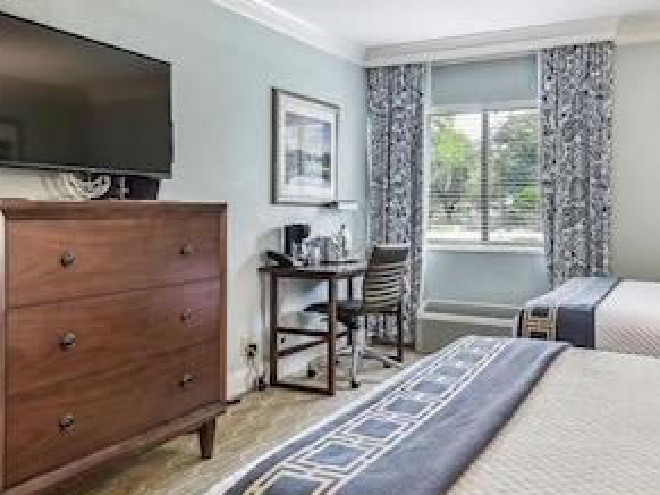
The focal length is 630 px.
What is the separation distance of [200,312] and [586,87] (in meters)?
3.39

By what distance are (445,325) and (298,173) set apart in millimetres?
1761

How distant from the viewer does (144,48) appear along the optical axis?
326cm

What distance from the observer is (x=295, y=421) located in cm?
351

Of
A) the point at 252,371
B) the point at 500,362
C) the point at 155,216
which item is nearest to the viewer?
the point at 500,362

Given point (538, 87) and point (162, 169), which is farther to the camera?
point (538, 87)

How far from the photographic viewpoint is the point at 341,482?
111cm

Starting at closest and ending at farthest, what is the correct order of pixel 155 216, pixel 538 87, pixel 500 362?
1. pixel 500 362
2. pixel 155 216
3. pixel 538 87

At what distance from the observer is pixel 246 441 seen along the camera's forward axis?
320cm

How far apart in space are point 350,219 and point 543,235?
5.08 ft

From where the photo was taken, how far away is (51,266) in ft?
7.08

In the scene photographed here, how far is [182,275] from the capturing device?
277cm

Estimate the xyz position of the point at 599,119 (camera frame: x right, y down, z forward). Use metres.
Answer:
(1.97, -0.94, 4.64)

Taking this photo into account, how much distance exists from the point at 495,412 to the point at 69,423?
152 cm

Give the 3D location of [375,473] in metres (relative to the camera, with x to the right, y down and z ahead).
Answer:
(0.08, 0.41, 1.15)

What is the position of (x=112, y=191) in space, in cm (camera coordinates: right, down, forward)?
(-104, -26, 302)

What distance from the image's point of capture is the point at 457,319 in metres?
5.13

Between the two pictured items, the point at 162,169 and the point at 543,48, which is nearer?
the point at 162,169

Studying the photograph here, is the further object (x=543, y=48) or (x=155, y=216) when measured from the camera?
(x=543, y=48)

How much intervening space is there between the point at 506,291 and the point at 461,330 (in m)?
0.50

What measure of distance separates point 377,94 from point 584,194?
189 cm

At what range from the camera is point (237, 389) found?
396 cm

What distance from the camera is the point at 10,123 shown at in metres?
2.44
